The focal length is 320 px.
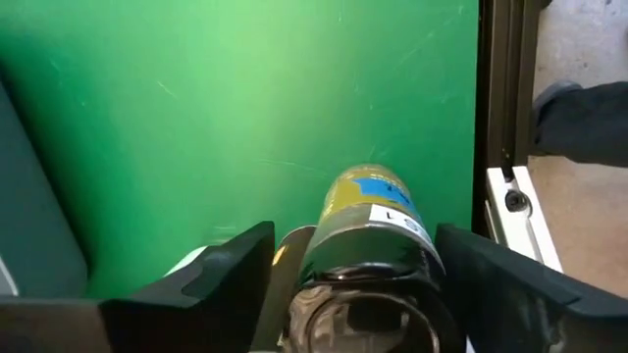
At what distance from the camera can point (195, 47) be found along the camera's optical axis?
161mm

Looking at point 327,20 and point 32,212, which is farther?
point 32,212

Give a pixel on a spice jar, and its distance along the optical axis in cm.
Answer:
[368, 256], 7.6 cm

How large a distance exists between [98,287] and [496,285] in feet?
0.803

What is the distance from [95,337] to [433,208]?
0.521ft

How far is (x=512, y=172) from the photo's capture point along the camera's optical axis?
15.6cm

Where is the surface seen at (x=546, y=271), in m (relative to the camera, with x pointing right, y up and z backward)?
(0.049, -0.020, -0.068)

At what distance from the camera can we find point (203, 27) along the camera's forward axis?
158 mm

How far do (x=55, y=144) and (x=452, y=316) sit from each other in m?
0.226

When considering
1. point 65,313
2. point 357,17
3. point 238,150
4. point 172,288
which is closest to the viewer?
point 65,313

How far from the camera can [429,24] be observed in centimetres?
14.5

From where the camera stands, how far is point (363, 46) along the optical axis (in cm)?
15.1

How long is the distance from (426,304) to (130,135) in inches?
7.04

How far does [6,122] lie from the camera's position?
17.1cm

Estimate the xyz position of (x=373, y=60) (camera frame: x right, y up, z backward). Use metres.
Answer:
(0.027, 0.058, -0.152)

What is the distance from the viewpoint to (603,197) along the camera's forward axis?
0.815 meters

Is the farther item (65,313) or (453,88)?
(453,88)

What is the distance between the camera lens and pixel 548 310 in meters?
0.055
